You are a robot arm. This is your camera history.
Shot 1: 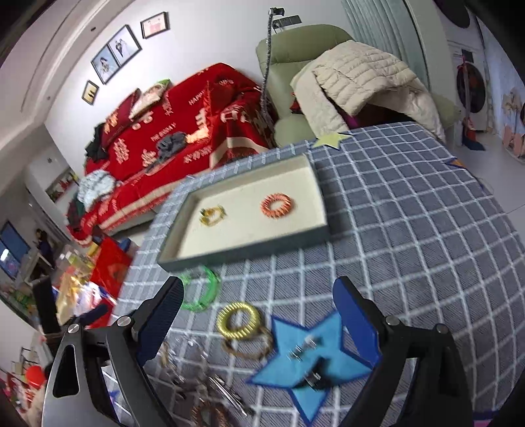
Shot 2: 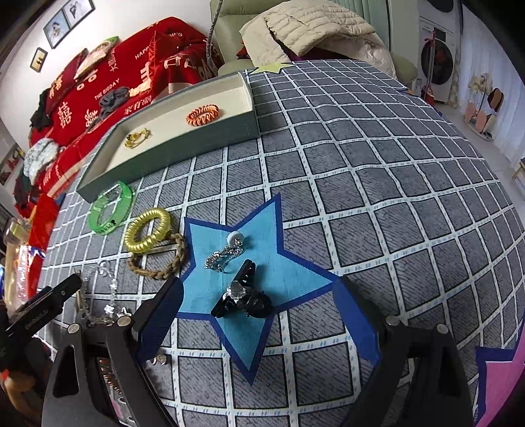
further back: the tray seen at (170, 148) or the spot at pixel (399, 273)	the tray seen at (170, 148)
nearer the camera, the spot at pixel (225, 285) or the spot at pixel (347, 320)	the spot at pixel (347, 320)
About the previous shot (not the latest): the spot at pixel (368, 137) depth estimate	39.9 cm
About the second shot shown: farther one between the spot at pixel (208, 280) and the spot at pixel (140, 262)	the spot at pixel (140, 262)
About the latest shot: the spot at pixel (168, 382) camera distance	10.2 cm
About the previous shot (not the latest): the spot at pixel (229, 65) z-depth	135.7 cm
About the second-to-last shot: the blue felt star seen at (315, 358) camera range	16.6 cm
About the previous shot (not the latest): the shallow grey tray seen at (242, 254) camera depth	28.7 cm
